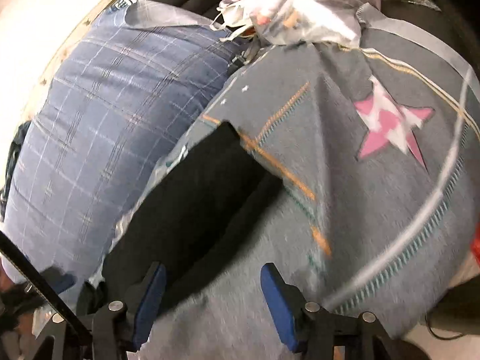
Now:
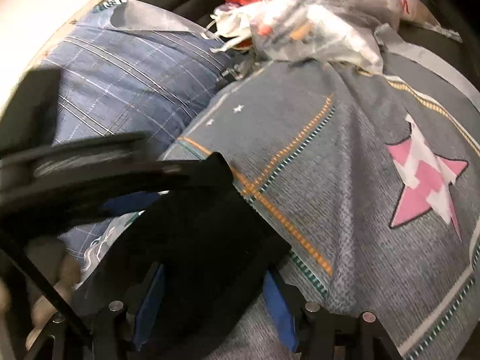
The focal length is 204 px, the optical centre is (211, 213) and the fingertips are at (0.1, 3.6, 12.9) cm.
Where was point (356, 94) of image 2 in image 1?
[335, 66]
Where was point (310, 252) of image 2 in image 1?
[296, 183]
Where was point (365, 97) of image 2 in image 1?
[341, 68]
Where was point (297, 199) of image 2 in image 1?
[286, 147]
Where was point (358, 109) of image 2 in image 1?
[333, 78]
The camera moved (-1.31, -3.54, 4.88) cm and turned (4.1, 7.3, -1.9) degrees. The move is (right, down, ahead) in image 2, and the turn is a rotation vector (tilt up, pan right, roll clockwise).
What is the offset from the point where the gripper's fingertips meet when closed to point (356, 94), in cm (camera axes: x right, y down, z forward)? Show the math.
In image 1: (335, 66)
Lens distortion: noticeable, but triangulation still works here
Without the rotation = (335, 66) rotated by (-4.1, -7.3, 1.9) degrees = (301, 99)
Disparity in x = 301 - 356 = -55 px
Pixels from centre = 301 - 211 = 90 px
Depth = (focal length * move right - pixels from centre * move ahead) / disparity = (204 * (-1.31) - 90 * 4.88) / (-55) = (-267.24 - 439.2) / (-55) = -706.44 / (-55) = 12.8 cm
Right of the camera: about 13.4 cm
Down from the camera: about -11.0 cm
Offset = (right, down, depth) - fingertips = (13.4, -11.0, 12.8) - (0.1, 3.6, 12.9) = (13.3, -14.6, -0.1) cm
Would closing now pinch that exact spot? no
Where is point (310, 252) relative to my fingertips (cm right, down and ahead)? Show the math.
In image 1: (296, 183)
Lens distortion: too large to triangulate
Estimated depth: about 11.4 cm
Right of the camera: about 6.1 cm
Down from the camera: about 2.4 cm
Offset = (right, down, depth) - fingertips = (6.1, 2.4, 11.4) - (0.1, 3.6, 12.9) = (6.0, -1.2, -1.5) cm
Would closing now pinch that exact spot? no
